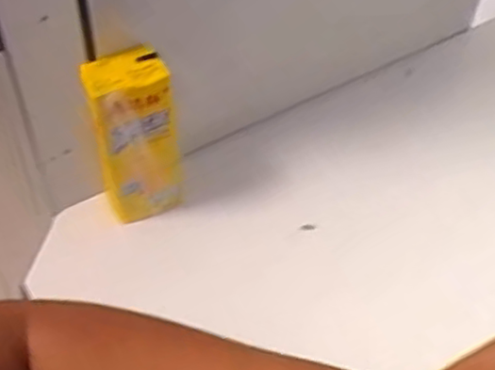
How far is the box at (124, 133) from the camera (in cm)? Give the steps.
Opposite edges: (119, 51), (154, 215)
True size ≈ 12.2 cm
Size in the image = √((154 - 119)² + (215 - 51)²) = 168 px
Focal length ≈ 690 px
Distance = focal length × true size / size in the image = 690 × 12.2 / 168 = 50.1 cm
